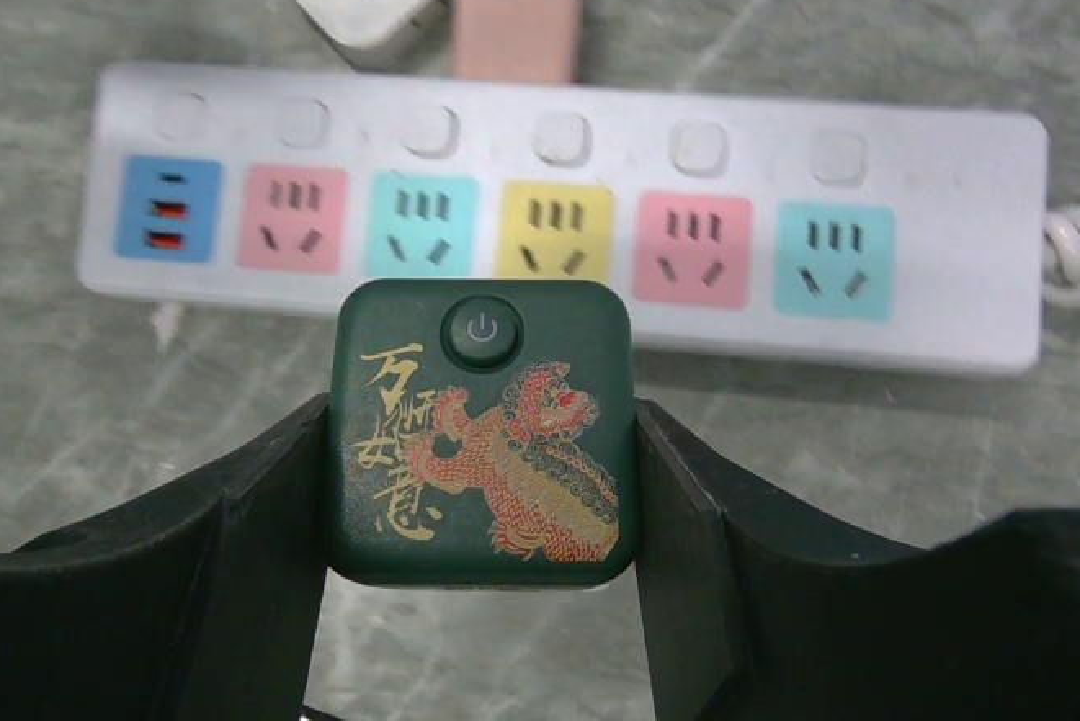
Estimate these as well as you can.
Prompt: If the dark green plug were pushed straight toward the white power strip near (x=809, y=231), which way would it move from the camera's view, right or left?
Response: right

Prompt: Pushing a blind up over this picture from the bottom, which disappears first: the white power strip or the dark green plug?
Response: the dark green plug

Prompt: Does the white power strip fall inside the right half of the frame?
Response: yes

Prompt: Which side of the photo, bottom or top, should a crop start from so that the white power strip disappears before the dark green plug?
Response: top

